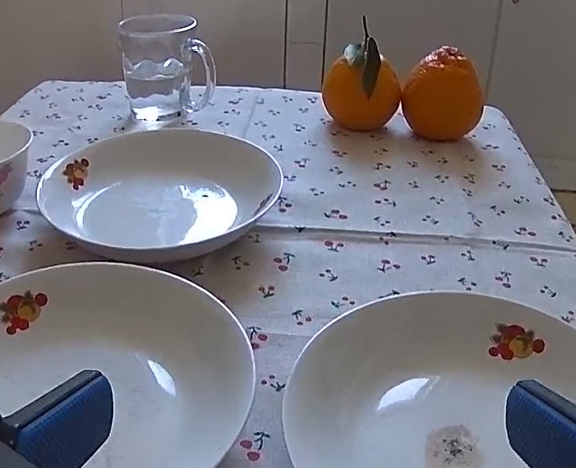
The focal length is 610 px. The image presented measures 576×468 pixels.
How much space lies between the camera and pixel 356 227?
451 mm

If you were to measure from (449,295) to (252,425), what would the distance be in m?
0.130

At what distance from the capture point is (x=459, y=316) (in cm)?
33.0

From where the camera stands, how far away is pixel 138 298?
0.338 meters

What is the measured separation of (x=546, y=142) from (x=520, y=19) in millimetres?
318

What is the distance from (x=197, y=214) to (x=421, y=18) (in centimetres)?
97.7

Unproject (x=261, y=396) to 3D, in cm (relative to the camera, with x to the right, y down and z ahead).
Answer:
(-1.4, 8.4, 30.8)

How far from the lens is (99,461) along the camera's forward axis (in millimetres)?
265

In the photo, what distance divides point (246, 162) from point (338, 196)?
7.8 cm

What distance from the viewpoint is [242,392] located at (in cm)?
27.2

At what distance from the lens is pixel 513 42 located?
1247 millimetres

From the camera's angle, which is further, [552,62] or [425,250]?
[552,62]

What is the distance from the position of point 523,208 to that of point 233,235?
25.2 cm

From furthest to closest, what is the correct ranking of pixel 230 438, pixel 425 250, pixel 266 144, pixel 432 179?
1. pixel 266 144
2. pixel 432 179
3. pixel 425 250
4. pixel 230 438

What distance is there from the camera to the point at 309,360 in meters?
0.290

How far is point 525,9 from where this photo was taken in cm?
120.3

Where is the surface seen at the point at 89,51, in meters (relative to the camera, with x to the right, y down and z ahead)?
(-0.466, -0.425, 1.332)

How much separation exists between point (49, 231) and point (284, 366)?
216 millimetres

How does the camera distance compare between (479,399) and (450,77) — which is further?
(450,77)

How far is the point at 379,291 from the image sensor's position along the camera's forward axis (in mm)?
389

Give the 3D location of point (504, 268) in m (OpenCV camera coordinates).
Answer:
(0.152, 0.024, 0.412)

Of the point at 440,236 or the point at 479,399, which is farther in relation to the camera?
the point at 440,236

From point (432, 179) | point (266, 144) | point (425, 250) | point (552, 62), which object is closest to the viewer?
point (425, 250)
